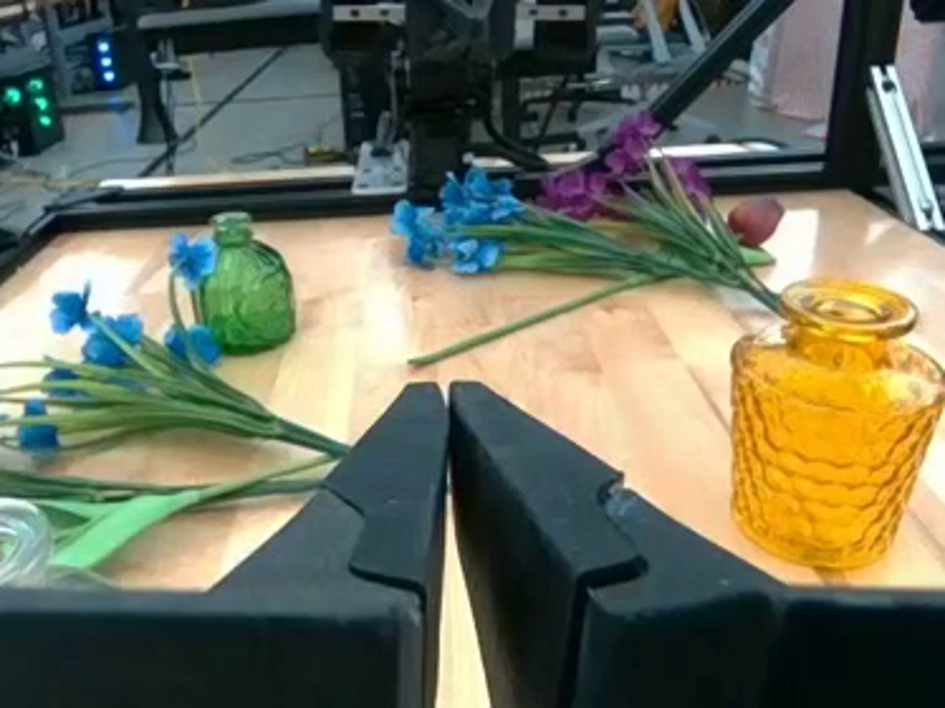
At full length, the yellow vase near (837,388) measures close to 4.3 inches.
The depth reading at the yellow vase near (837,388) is 11.4 inches.
